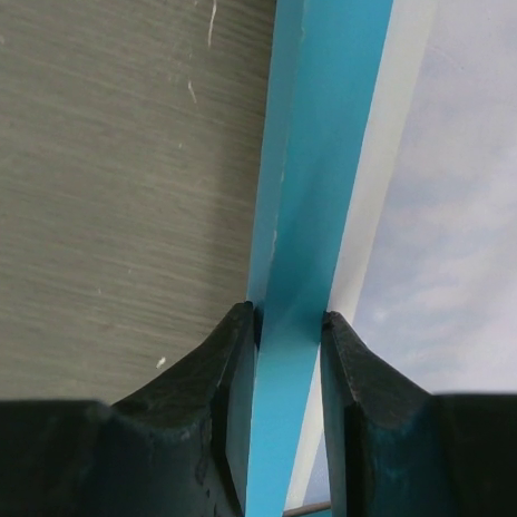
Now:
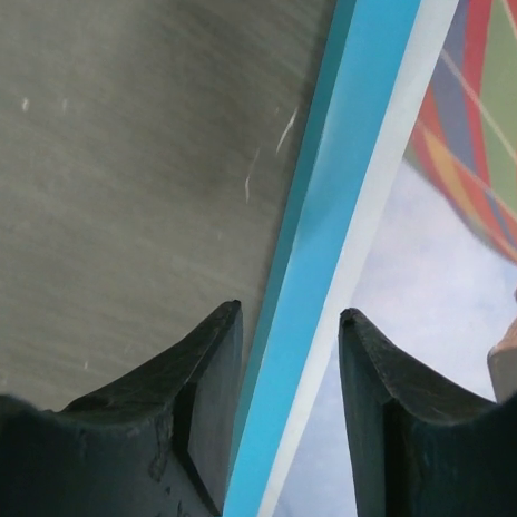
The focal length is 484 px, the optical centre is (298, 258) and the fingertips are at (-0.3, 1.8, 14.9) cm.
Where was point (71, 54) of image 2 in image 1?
out of view
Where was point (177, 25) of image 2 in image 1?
out of view
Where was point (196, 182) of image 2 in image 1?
[141, 94]
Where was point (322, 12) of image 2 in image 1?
out of view
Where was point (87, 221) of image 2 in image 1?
[57, 150]
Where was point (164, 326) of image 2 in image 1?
[156, 246]
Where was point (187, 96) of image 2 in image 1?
[105, 9]
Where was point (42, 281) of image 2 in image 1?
[37, 213]
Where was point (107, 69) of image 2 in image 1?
out of view
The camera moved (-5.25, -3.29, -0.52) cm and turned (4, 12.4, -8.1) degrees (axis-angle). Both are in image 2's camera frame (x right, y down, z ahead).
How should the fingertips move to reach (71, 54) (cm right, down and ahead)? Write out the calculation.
In image 1: out of view, so can't triangulate
Depth ≈ 14.7 cm
Right of the camera = (x - centre x) × depth / focal length = (71 - 298) × 14.7 / 484 = -6.9 cm
Down from the camera = (y - centre y) × depth / focal length = (54 - 258) × 14.7 / 484 = -6.2 cm
Offset = (right, down, depth) - fingertips = (-6.9, -6.2, 14.7) - (-0.3, 1.8, 14.9) = (-6.6, -8.0, -0.2) cm
Between the fingers? no
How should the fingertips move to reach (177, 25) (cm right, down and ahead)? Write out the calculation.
In image 1: out of view, so can't triangulate
Depth ≈ 14.9 cm
Right of the camera = (x - centre x) × depth / focal length = (177 - 298) × 14.9 / 484 = -3.7 cm
Down from the camera = (y - centre y) × depth / focal length = (25 - 258) × 14.9 / 484 = -7.2 cm
Offset = (right, down, depth) - fingertips = (-3.7, -7.2, 14.9) - (-0.3, 1.8, 14.9) = (-3.4, -9.0, 0.0) cm
Between the fingers? no
